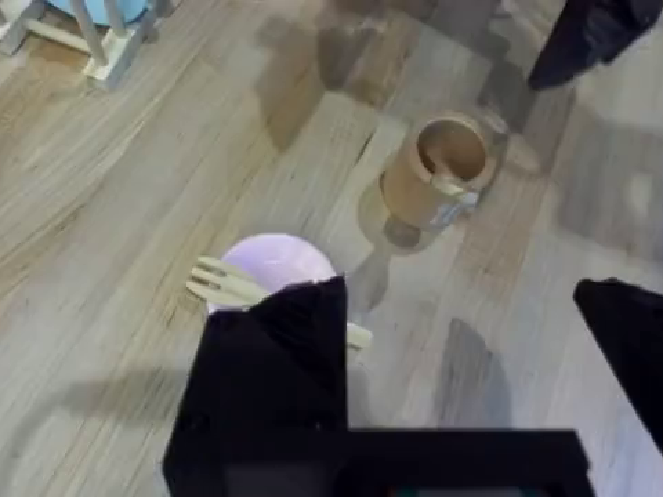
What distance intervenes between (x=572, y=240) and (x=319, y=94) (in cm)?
21.4

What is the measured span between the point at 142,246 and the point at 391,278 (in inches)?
6.21

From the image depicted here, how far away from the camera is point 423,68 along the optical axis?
395 mm

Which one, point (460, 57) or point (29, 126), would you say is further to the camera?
point (460, 57)

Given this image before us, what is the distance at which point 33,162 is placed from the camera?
32.1 cm

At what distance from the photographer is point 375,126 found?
370 millimetres

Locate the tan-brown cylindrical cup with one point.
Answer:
(437, 171)

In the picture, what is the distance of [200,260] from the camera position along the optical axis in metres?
0.296

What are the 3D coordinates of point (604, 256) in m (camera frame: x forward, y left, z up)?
(0.362, -0.200, -0.006)

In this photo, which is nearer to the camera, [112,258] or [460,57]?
[112,258]

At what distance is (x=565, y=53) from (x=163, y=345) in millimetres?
276

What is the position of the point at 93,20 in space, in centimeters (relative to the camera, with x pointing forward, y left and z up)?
(33.3, 15.4, 14.8)

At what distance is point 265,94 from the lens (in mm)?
364

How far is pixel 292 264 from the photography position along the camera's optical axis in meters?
0.318

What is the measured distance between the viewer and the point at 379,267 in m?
0.332

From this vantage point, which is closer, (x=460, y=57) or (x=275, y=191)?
(x=275, y=191)

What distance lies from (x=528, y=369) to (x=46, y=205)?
320 mm

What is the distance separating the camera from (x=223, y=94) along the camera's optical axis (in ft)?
1.177
